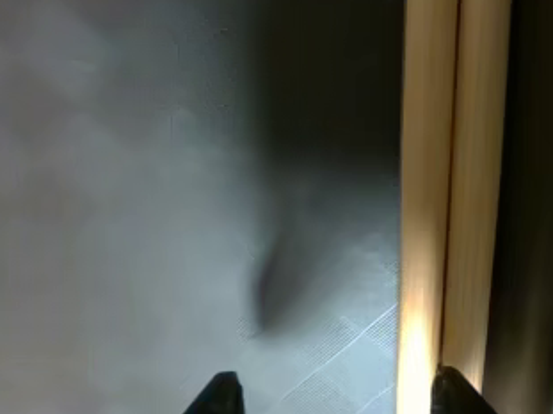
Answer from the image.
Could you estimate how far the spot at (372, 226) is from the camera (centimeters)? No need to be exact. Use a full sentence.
From the lens, the spot at (372, 226) is about 10 centimeters away.

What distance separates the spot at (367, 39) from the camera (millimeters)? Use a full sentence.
The spot at (367, 39) has a depth from the camera of 85 millimeters.

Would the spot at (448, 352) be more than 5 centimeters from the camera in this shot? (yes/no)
Yes

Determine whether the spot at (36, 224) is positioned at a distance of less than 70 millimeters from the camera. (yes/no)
No

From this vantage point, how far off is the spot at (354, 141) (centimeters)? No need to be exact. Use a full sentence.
The spot at (354, 141) has a depth from the camera of 9 centimeters.

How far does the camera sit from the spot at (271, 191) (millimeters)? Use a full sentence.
The spot at (271, 191) sits 98 millimeters from the camera.

